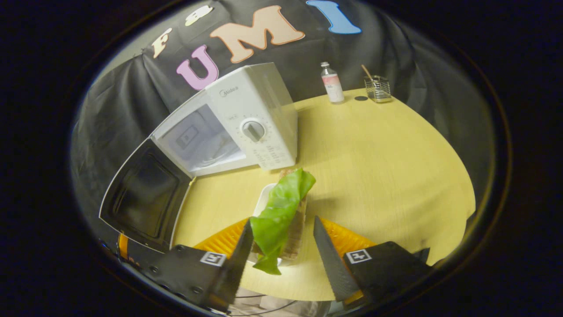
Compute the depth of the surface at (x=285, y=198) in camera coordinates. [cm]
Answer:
The depth is 13.9 cm.
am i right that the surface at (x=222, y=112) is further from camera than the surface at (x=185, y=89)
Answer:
no
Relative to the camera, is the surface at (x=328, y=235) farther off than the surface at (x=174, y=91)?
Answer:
no
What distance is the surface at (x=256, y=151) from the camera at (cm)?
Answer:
28.5 cm, roughly.
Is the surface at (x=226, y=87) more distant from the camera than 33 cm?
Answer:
no
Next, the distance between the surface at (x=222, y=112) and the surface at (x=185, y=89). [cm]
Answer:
~73.9 cm
